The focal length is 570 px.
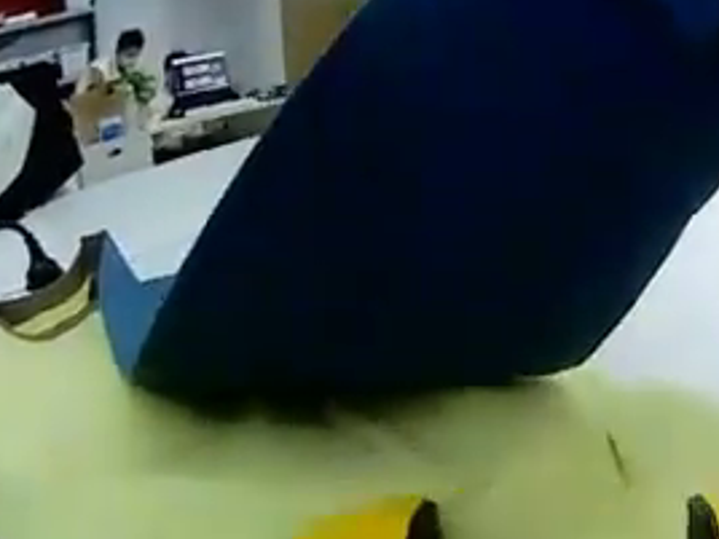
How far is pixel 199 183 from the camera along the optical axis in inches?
28.35

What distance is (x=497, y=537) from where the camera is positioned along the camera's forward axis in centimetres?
12.3

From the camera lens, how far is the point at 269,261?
0.508ft

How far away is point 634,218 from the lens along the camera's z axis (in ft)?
0.43

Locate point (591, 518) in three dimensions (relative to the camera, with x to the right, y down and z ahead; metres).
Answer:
(0.053, 0.063, 0.121)

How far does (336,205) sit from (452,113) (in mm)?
37

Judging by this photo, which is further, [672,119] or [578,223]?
[578,223]

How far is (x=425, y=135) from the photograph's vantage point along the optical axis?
12.9 cm

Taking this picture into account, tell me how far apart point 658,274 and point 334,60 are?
195mm

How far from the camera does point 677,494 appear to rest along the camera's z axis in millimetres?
118

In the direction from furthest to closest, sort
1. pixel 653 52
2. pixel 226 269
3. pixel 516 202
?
pixel 226 269
pixel 516 202
pixel 653 52

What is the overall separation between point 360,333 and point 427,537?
0.232 feet

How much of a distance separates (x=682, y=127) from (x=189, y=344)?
157mm

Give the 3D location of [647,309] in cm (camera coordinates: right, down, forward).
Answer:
(11.9, 1.8, 21.3)

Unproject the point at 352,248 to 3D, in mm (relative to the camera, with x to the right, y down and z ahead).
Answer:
(-2, -6, 149)

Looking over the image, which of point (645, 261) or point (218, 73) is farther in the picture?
point (218, 73)

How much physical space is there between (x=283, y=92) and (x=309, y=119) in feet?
10.88

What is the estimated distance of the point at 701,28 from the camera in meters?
0.10

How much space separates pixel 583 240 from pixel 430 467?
0.251 ft

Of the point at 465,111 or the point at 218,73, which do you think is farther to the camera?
the point at 218,73

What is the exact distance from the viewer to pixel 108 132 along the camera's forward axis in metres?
2.60

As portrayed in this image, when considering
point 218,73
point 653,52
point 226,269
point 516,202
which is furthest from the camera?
point 218,73

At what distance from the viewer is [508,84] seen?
0.385ft
